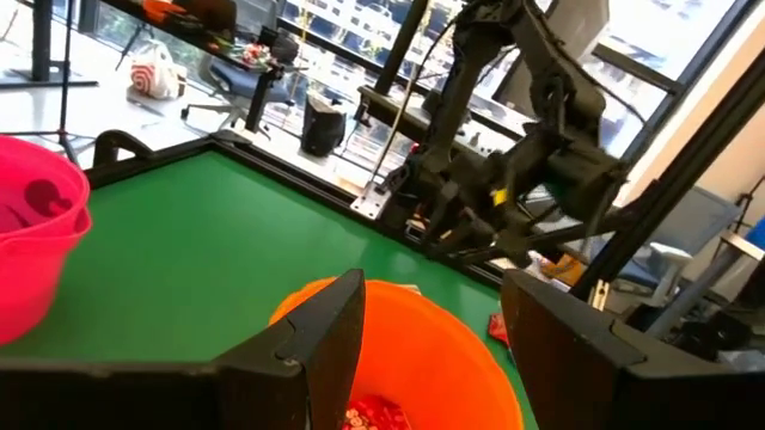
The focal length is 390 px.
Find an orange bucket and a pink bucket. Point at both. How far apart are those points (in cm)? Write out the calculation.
Orange bucket: pixel (428, 368), depth ~ 32.7 cm
Pink bucket: pixel (43, 183), depth ~ 31.8 cm
Difference in the image plane ~ 35.7 cm
Depth difference = 32.7 - 31.8 = 0.9 cm
Distance = sqrt(difference in the image plane**2 + depth difference**2) = sqrt(35.7**2 + 0.9**2) = 35.7 cm
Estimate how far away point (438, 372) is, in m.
0.323
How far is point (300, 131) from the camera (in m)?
3.344
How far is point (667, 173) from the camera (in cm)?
58.3
